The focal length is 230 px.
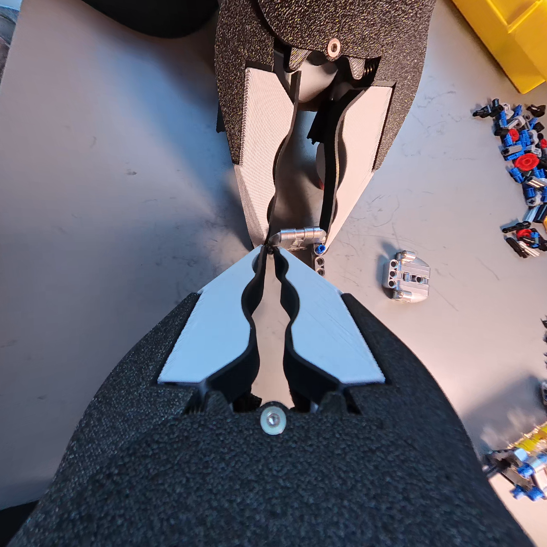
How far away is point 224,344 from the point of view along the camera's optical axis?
7.4 cm

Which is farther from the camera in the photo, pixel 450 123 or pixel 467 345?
pixel 450 123

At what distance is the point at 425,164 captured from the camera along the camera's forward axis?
21.0 centimetres

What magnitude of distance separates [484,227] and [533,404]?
0.160 m

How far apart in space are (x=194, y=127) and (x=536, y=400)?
0.369 meters

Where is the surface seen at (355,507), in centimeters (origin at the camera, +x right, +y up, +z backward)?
(1.4, -4.1, -4.0)

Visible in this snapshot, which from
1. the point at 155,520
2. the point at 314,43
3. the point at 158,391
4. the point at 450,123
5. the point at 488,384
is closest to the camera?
the point at 155,520

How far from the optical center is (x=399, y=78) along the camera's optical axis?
4.47 inches

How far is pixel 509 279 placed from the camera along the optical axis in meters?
0.211

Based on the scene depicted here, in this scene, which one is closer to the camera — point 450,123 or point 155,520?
point 155,520

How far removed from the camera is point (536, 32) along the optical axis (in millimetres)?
199

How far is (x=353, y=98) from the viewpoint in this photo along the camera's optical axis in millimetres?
116

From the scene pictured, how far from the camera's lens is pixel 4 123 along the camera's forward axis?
15.5 centimetres

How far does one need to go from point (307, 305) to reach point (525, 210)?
277mm

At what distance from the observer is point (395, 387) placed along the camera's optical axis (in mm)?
63

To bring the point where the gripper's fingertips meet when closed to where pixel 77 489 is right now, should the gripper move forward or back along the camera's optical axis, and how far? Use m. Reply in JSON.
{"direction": "back", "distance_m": 0.108}

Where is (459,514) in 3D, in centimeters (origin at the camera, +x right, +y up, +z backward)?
(3.2, -4.1, -4.0)

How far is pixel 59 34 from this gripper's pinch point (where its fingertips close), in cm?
22.4

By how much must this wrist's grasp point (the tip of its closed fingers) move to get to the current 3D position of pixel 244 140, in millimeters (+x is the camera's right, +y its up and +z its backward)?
(-15, 53, 36)

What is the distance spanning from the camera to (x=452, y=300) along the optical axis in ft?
0.653

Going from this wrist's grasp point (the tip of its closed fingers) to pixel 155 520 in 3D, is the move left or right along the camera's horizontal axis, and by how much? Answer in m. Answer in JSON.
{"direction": "left", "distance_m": 0.020}

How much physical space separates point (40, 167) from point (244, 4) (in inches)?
6.47

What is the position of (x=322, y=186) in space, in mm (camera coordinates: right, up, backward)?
(40, 71, -188)

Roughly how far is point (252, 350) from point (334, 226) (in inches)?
4.41

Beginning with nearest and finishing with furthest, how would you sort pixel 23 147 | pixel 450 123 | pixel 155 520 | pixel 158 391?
pixel 155 520 → pixel 158 391 → pixel 23 147 → pixel 450 123

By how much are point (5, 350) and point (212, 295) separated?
152 mm

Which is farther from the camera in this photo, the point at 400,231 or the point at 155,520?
the point at 400,231
